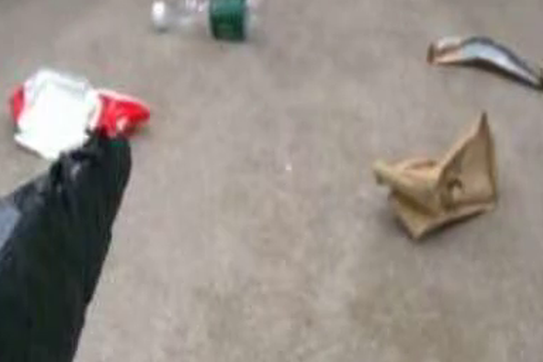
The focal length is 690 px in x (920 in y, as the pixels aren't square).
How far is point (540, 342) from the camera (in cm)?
66.3
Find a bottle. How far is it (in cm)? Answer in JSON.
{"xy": [228, 7], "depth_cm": 109.0}
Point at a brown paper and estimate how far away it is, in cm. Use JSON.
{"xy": [436, 191], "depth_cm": 74.0}
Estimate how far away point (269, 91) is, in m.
1.00
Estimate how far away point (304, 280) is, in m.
0.69
